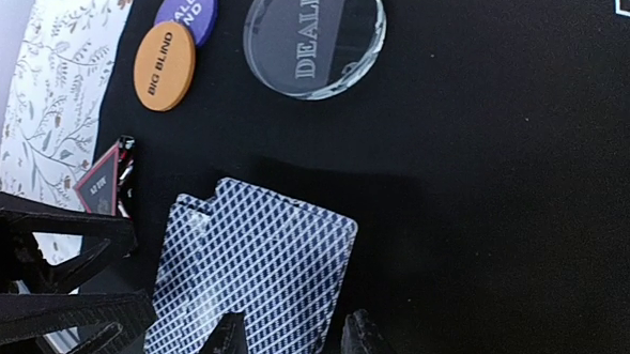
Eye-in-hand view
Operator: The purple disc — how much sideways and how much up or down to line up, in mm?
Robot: left by 53 / up by 75
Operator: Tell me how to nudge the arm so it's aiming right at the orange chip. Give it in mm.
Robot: left by 66 / up by 49
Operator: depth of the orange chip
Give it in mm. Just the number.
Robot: 180
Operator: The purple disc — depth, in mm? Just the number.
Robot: 180
